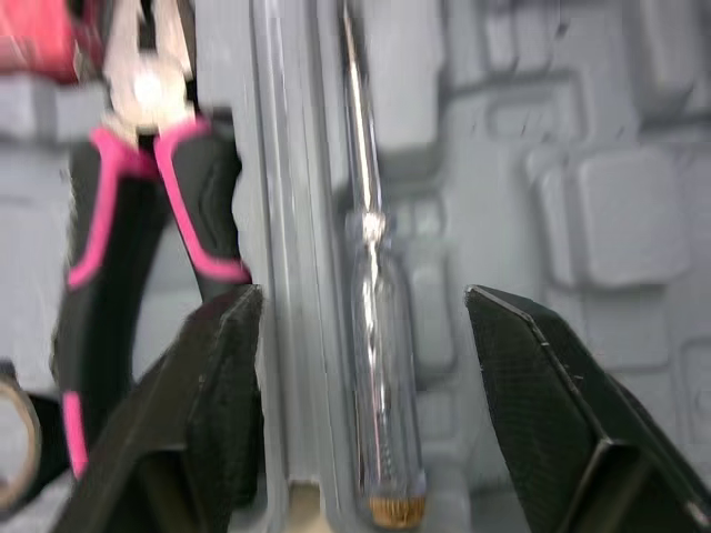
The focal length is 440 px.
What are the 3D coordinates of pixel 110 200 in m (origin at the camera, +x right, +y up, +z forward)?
(-0.064, 0.017, 0.113)

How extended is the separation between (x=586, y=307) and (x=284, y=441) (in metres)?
0.079

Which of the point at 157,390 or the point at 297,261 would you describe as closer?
the point at 157,390

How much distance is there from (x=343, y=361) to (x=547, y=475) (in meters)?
0.052

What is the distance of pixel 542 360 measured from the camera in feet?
0.226

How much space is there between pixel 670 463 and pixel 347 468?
6.8cm

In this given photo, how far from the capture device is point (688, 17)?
103 mm

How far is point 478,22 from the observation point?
0.111 meters

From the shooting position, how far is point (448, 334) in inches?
4.29

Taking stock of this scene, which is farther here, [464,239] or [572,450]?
[464,239]

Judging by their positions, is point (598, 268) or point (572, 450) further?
point (598, 268)

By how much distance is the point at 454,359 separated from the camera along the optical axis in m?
0.108

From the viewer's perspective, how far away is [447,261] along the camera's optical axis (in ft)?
0.362

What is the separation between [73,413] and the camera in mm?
112

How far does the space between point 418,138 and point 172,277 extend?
0.078 m

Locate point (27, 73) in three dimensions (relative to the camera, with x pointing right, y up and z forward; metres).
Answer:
(-0.096, 0.056, 0.127)

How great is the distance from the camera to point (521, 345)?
0.078 metres

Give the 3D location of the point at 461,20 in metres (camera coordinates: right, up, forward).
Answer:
(0.027, 0.064, 0.113)

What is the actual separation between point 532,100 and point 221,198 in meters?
0.082

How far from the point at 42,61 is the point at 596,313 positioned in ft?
0.533

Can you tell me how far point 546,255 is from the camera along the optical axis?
0.106 meters
